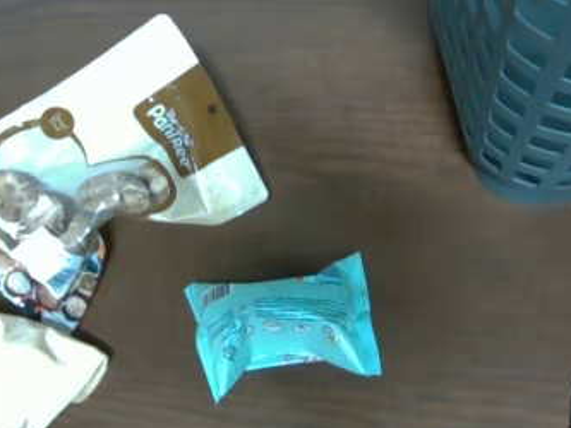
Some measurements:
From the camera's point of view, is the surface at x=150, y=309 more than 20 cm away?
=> Yes.
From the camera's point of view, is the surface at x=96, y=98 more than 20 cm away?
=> Yes.
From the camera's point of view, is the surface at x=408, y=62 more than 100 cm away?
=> No.
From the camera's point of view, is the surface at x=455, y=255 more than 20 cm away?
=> Yes.
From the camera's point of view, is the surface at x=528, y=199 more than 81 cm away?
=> No.
